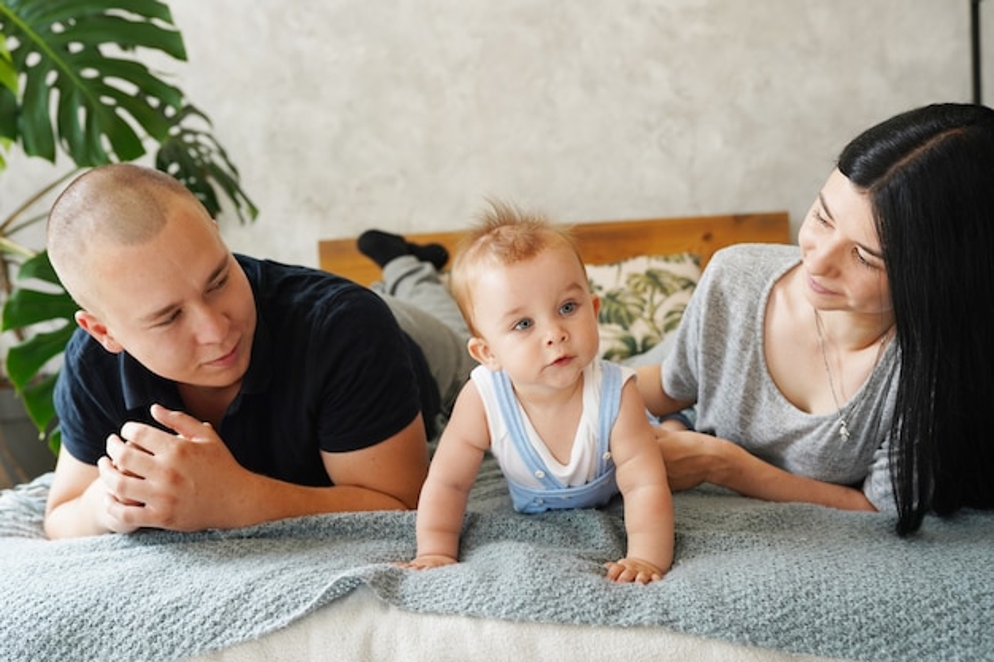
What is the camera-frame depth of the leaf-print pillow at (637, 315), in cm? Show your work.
Edges: (587, 273), (701, 273)
True size across the line of sight ≈ 29.5 cm
Apparent size = 701 − 587 = 114 px
Focal length ≈ 970 px
Depth = focal length × true size / apparent size = 970 × 29.5 / 114 = 251.0 cm
